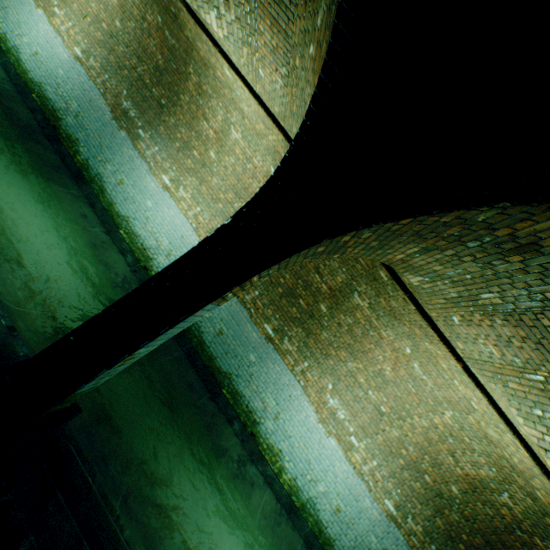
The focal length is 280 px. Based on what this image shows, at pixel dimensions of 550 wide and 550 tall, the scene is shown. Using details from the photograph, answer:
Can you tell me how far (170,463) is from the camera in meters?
4.47

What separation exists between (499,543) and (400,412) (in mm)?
3329

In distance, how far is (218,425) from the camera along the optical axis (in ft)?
20.7

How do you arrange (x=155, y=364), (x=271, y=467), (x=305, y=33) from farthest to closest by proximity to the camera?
1. (x=271, y=467)
2. (x=155, y=364)
3. (x=305, y=33)

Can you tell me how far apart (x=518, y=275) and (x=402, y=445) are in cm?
575

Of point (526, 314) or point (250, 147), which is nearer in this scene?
point (526, 314)

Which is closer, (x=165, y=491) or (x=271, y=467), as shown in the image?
(x=165, y=491)

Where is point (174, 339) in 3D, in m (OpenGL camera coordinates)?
(-2.49, -1.58, -6.79)

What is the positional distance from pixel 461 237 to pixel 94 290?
20.8 ft

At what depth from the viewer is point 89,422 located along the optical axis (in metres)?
3.27

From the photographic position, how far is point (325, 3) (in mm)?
2463

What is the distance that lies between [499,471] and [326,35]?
7854 millimetres

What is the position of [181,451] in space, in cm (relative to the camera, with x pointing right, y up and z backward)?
(-168, -319, -497)

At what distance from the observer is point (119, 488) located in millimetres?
3033

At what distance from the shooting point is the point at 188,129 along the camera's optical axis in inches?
299

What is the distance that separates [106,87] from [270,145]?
237 inches

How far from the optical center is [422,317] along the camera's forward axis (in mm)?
4598

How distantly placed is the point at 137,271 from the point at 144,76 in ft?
18.5

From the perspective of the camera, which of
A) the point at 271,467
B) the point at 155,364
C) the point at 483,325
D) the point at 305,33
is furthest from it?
the point at 271,467

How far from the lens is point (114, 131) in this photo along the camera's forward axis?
25.9 feet

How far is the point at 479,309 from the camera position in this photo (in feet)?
11.4

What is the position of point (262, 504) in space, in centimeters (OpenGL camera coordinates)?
(-27, -496, -596)

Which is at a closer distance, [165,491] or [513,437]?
[165,491]
